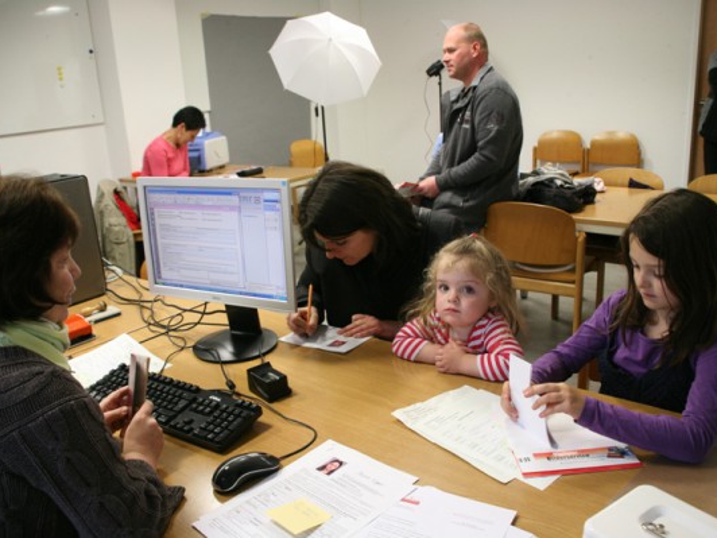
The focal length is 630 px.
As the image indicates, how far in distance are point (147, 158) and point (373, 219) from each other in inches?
121

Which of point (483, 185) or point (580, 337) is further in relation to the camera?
point (483, 185)

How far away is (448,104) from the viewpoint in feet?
10.8

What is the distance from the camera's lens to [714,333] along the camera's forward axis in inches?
48.6

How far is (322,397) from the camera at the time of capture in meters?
1.44

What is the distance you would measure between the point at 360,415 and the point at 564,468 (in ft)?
1.42

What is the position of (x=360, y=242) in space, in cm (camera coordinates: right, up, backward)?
(1, 8, -177)

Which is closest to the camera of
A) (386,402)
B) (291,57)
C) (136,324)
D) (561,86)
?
(386,402)

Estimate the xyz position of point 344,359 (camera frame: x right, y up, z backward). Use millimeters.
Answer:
(-37, -236, -1632)

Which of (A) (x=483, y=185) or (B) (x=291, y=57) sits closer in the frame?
(A) (x=483, y=185)

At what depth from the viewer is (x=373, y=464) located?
3.81 feet

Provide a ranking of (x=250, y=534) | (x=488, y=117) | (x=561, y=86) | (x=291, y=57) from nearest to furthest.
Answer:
(x=250, y=534)
(x=488, y=117)
(x=291, y=57)
(x=561, y=86)

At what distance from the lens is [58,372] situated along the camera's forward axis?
95 centimetres

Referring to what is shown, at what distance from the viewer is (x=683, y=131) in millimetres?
5096

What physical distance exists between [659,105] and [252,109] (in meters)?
3.72

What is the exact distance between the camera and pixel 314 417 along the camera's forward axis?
4.43ft

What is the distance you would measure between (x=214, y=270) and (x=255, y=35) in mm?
4989

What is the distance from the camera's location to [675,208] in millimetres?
1262

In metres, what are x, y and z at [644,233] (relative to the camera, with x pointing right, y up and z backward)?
(0.60, 0.07, -1.29)

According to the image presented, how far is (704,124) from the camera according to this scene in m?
4.67

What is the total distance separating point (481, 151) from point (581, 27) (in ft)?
9.98

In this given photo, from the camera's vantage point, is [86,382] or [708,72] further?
[708,72]

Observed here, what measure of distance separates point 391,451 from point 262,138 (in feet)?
18.2
